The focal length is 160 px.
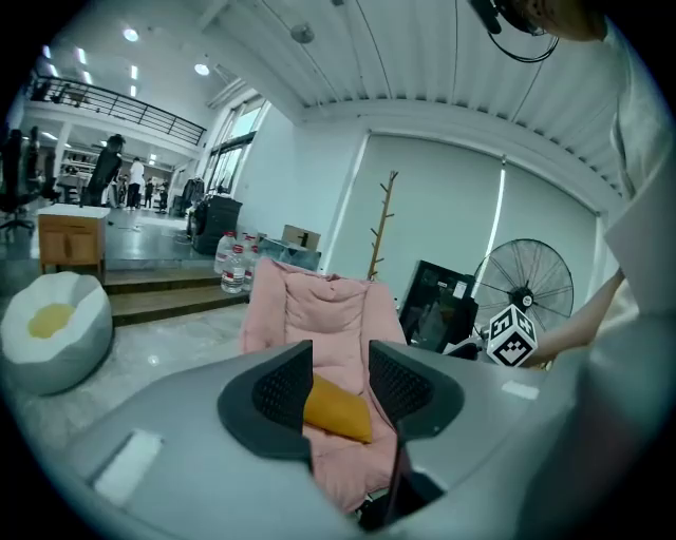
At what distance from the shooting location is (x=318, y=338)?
60.4cm

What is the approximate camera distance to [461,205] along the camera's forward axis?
4.545 feet

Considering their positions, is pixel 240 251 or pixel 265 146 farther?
pixel 265 146

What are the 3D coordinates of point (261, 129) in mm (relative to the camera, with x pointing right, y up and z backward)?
(-1503, 2625, -2296)

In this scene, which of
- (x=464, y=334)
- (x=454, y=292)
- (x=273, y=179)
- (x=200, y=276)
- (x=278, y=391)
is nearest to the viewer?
(x=278, y=391)

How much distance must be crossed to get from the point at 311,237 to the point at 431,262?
138.1cm

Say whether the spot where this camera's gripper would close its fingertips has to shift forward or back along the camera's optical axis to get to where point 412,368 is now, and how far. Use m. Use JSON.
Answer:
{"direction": "back", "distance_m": 0.051}

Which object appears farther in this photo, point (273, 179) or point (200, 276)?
point (273, 179)

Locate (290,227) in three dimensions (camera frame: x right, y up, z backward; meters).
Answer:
(-0.634, 0.499, -1.982)

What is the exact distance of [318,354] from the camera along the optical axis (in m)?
0.58

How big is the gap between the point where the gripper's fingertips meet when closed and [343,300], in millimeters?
556

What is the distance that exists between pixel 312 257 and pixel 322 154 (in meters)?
1.36

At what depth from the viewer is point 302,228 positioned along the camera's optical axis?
6.364 feet

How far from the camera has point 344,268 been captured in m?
1.94

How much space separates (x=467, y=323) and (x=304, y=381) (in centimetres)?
182.7

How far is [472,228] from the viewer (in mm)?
1355

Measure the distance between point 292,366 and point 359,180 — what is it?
6.870 feet

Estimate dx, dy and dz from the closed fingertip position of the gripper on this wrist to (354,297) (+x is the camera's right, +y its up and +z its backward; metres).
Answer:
(0.056, -0.090, -0.583)

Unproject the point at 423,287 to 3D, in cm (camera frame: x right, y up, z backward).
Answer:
(54.0, -14.2, -95.8)

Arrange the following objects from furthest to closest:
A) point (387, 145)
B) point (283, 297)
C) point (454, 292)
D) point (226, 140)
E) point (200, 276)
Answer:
1. point (226, 140)
2. point (387, 145)
3. point (200, 276)
4. point (454, 292)
5. point (283, 297)

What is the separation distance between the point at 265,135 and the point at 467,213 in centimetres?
336.1

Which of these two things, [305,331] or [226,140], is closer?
[305,331]

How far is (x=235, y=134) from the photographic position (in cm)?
310.0

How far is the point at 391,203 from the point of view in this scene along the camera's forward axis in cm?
168.0

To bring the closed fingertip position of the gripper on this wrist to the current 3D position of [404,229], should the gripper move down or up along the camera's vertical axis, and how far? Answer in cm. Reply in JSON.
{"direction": "up", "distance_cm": 45.0}

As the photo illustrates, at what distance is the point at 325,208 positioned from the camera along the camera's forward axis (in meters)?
1.81

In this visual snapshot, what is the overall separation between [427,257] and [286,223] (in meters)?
1.78
